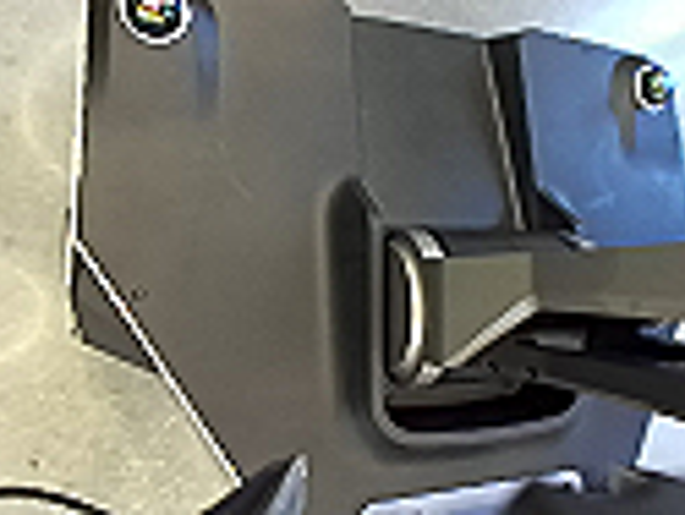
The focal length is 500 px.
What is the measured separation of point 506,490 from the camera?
0.435 meters

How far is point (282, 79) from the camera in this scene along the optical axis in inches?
17.29

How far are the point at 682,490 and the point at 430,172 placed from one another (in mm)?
356

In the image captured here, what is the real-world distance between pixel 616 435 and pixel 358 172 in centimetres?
36.4

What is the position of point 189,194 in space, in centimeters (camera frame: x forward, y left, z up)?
(40.3, 12.1, 5.0)

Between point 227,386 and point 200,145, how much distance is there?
0.634 ft

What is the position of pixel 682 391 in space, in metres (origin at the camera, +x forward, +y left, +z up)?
(0.210, -0.150, -0.059)

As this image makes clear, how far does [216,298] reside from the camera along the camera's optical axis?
39.3 centimetres

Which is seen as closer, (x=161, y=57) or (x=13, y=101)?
(x=161, y=57)

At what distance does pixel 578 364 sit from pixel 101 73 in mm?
398

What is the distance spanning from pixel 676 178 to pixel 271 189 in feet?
1.572

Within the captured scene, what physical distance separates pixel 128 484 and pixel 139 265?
0.438 m

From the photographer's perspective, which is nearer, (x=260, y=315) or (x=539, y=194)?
(x=260, y=315)

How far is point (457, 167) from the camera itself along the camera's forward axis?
1.700 ft

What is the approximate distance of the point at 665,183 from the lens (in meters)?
0.561

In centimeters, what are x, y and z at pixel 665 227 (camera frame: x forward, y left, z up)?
(55.0, -37.2, 3.5)

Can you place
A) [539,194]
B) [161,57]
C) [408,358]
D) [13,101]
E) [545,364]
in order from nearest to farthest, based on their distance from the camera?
[545,364] → [408,358] → [161,57] → [539,194] → [13,101]

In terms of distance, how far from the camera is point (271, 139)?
42.7 cm

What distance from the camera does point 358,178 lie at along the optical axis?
0.438 meters

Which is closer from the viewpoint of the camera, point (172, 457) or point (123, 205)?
point (123, 205)

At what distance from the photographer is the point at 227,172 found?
0.413 meters

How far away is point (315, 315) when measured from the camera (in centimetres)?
40.8

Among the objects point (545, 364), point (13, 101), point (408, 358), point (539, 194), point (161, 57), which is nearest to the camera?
point (545, 364)
